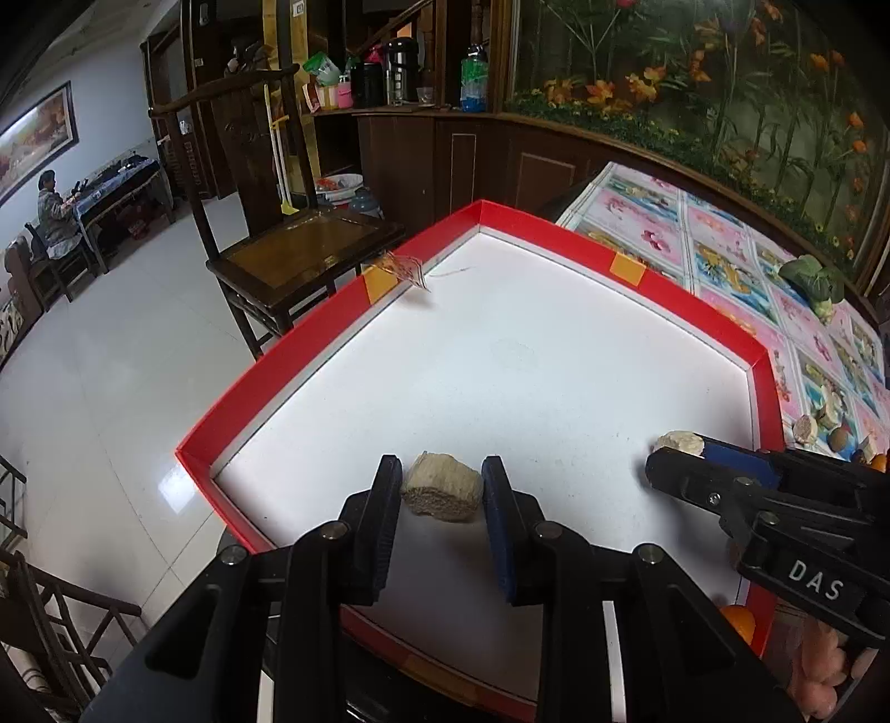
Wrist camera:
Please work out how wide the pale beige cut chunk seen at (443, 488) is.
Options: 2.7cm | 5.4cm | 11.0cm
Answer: 2.7cm
